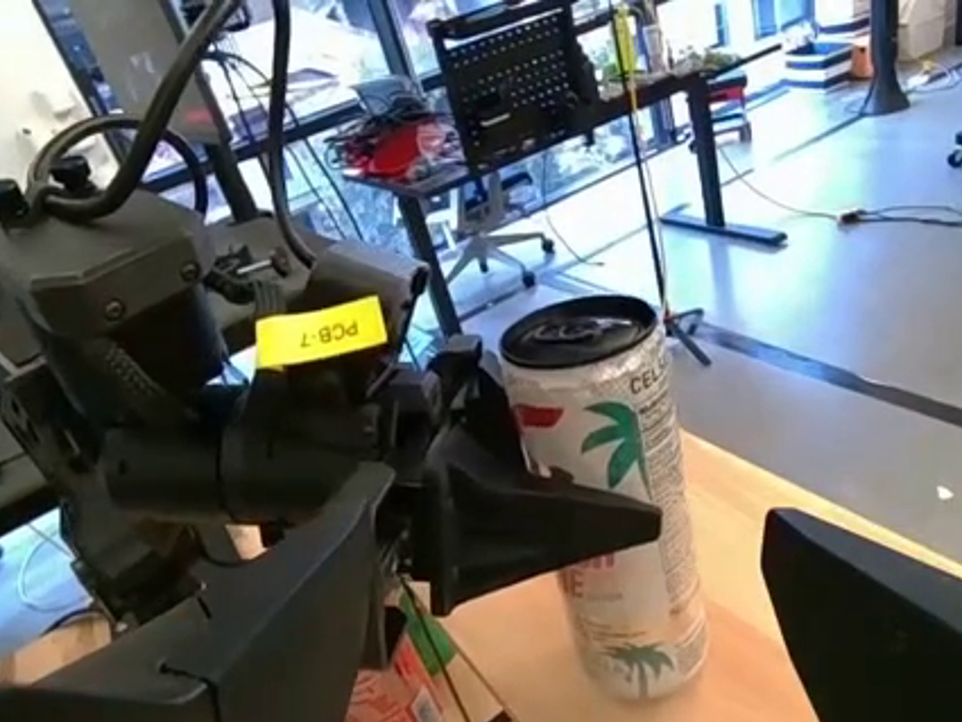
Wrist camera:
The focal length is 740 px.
fingertip advance needed to reach the tall can @ (585, 354) (centimetres): 13
